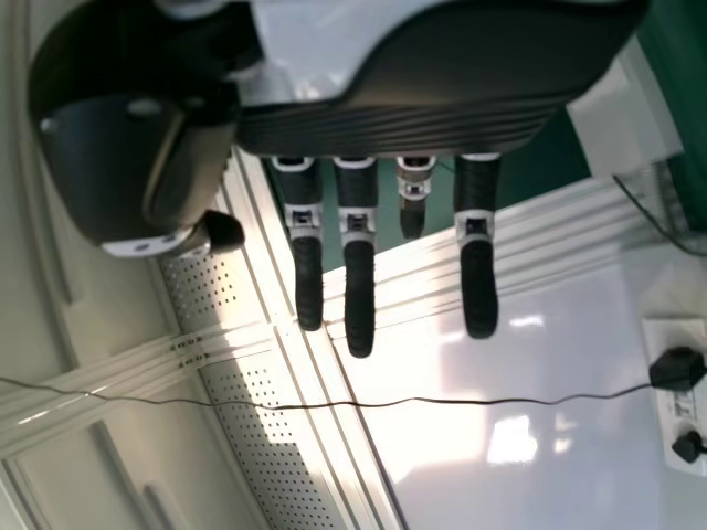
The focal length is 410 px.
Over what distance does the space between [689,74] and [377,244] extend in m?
0.483

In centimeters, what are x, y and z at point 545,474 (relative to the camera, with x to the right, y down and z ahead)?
(26.9, 33.5, 58.8)

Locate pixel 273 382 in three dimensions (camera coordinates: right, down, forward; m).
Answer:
(-0.200, 0.227, 0.770)

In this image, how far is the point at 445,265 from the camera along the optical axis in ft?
1.990

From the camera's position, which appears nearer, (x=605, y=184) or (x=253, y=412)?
(x=605, y=184)

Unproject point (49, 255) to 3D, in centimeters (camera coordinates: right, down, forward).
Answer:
(-62.3, -1.8, 64.7)

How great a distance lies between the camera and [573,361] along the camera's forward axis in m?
0.547

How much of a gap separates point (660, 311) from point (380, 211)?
41.8 centimetres

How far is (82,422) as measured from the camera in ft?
1.957

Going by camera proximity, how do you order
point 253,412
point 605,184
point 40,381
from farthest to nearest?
point 253,412 > point 40,381 > point 605,184

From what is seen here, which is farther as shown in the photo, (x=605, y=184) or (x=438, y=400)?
(x=438, y=400)

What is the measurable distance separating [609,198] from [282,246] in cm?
51.2

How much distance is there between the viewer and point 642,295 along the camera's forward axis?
1.502 ft

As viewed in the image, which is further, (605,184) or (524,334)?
(524,334)

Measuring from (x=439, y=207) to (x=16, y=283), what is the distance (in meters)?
0.746

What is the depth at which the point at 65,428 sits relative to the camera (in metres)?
0.563

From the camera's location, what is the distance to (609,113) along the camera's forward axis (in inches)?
16.44

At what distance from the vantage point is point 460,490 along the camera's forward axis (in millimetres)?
660

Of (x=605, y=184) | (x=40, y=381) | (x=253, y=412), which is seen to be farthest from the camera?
(x=253, y=412)

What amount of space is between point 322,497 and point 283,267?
1.582 feet

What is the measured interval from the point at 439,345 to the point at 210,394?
1.804 ft

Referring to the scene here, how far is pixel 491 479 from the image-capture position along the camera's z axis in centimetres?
63.1

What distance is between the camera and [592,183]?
0.497 metres
